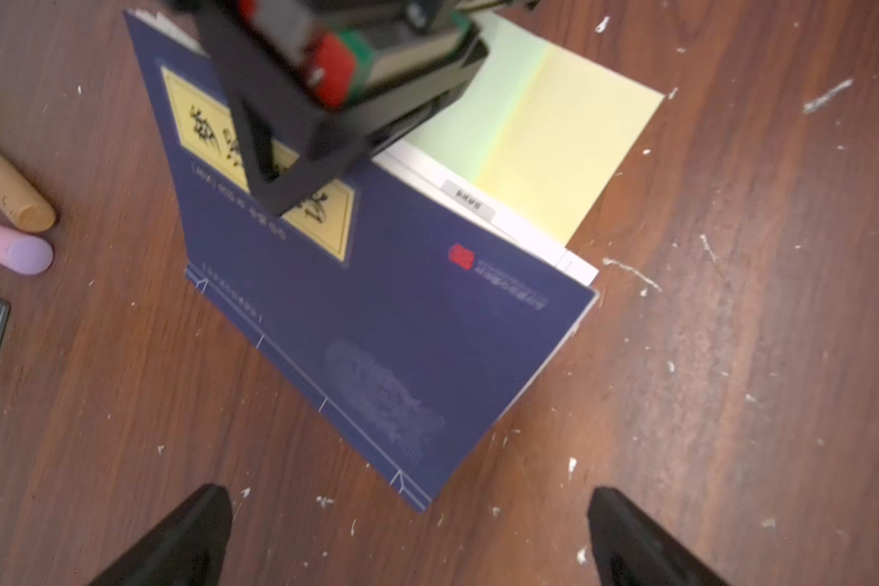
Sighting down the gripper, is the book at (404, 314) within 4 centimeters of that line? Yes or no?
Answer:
yes
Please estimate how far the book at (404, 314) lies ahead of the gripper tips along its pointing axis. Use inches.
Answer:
1.7
